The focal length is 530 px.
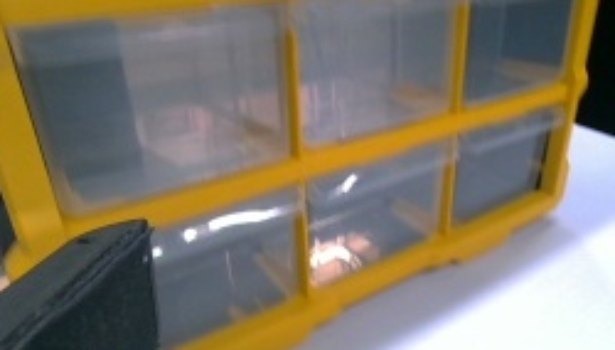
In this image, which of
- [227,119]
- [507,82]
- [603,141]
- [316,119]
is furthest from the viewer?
[603,141]

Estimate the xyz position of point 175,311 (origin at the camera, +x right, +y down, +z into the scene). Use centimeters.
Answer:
(-6.9, 7.3, 28.5)

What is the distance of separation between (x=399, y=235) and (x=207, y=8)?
0.665ft

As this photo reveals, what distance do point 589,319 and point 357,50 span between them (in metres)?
0.23

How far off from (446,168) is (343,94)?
10.8 cm

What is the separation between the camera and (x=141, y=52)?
0.23 meters

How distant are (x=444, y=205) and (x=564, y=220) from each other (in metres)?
0.15

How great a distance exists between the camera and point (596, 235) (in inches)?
16.78

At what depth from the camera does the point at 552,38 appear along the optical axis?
0.38m

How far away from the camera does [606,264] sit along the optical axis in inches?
15.30

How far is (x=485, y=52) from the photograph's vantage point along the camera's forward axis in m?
0.35

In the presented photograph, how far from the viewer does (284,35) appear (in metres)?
0.26

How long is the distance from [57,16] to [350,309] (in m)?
0.24

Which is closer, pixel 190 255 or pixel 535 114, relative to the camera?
pixel 190 255

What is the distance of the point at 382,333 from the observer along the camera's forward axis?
333mm

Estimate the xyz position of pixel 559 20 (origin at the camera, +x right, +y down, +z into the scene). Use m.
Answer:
(0.184, -0.112, 0.379)

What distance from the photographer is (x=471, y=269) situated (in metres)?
0.39

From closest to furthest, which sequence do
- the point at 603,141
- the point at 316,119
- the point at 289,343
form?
the point at 316,119
the point at 289,343
the point at 603,141

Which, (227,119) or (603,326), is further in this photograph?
(603,326)

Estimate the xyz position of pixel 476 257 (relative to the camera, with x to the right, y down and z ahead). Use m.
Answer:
(0.132, 0.064, 0.404)

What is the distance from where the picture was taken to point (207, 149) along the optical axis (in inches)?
10.32

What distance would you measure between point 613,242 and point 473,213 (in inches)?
4.92

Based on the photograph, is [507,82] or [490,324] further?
[507,82]
